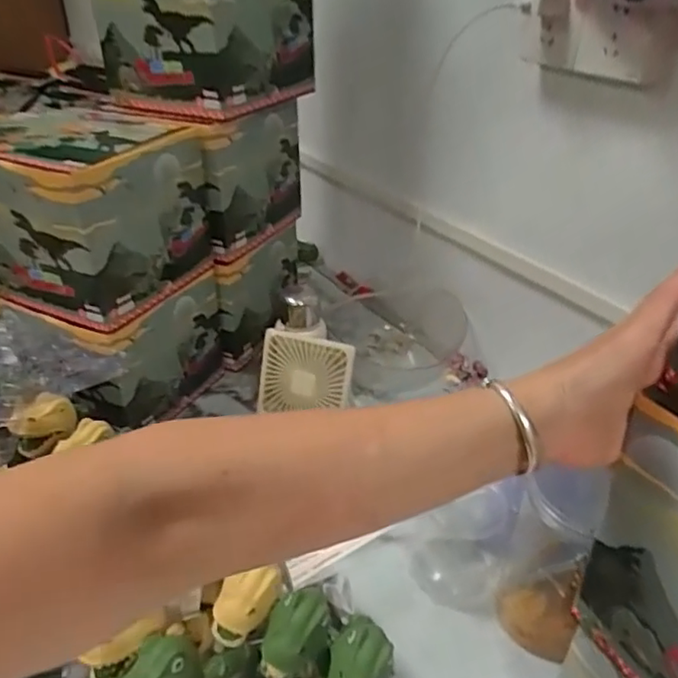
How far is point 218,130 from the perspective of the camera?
79.7 cm

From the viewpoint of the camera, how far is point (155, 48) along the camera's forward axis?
768mm

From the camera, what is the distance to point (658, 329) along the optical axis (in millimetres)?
308

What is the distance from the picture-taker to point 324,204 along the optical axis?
128.2 cm

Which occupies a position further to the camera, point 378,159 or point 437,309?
point 378,159

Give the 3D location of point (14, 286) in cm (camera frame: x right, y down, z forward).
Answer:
(-42.0, -6.7, 77.3)

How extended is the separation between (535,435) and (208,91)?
637 millimetres

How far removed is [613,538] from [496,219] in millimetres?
978

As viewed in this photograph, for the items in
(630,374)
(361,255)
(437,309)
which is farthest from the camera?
(361,255)

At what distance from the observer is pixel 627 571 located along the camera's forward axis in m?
0.375

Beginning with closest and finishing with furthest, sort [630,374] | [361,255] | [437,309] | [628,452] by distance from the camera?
[630,374] → [628,452] → [437,309] → [361,255]

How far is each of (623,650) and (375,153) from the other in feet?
3.687

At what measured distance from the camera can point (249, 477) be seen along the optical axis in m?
0.248

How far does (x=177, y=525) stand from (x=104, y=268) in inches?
21.08

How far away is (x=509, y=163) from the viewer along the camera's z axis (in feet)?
3.750

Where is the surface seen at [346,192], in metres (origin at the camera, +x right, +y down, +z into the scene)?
(0.014, -0.290, 1.223)

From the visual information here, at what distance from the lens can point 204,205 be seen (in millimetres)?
830

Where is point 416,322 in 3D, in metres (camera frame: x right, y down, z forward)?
(0.147, -0.029, 1.154)

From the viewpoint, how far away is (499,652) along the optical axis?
61.8 centimetres

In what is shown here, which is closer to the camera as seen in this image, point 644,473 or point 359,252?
point 644,473

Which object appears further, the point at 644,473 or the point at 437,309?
the point at 437,309

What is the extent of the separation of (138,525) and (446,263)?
884 millimetres

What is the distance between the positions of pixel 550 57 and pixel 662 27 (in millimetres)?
139
